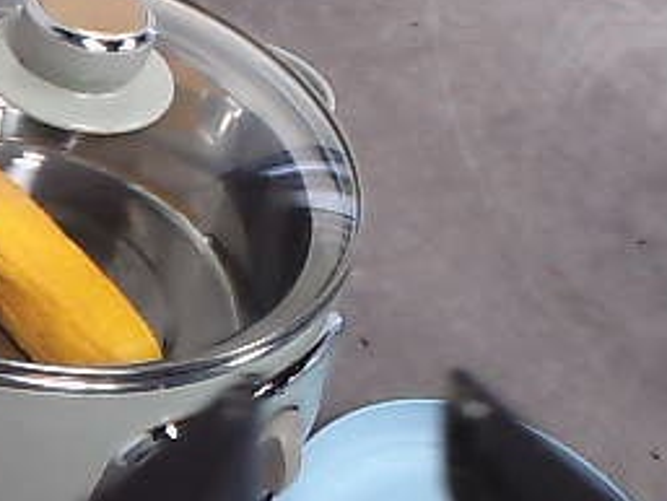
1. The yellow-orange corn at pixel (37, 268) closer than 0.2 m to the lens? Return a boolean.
False
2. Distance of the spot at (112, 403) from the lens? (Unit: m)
About 0.368 m.
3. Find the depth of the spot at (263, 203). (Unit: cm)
About 51.2 cm.
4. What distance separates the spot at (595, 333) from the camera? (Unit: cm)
About 67.8 cm.
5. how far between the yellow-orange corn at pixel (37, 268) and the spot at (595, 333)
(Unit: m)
About 0.349 m.
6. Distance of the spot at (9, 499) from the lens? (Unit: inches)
About 15.2 in.
